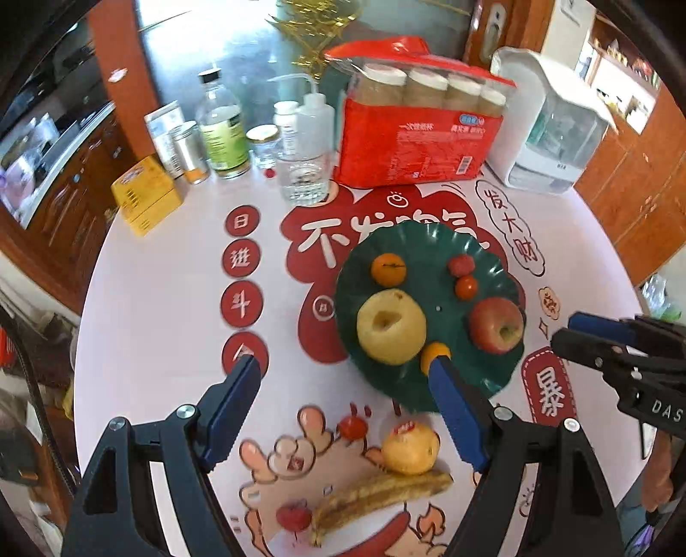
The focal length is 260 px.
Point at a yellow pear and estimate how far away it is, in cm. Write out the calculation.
Location: (391, 321)
Opposite edges: (367, 300), (415, 355)
Span in the image = sqrt((415 - 367)^2 + (355 - 300)^2) = 73 px
Real span: about 7.0 cm
Depth = focal length * real span / span in the image = 260 * 7.0 / 73 = 24.9 cm
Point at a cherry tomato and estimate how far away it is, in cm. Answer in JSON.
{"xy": [353, 428], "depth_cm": 22.3}
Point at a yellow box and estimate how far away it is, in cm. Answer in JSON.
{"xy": [146, 196], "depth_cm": 32.6}
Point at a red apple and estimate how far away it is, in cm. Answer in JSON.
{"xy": [496, 321], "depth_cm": 24.1}
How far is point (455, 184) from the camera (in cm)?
42.8
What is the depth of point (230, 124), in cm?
32.0
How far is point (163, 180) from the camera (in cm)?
34.4
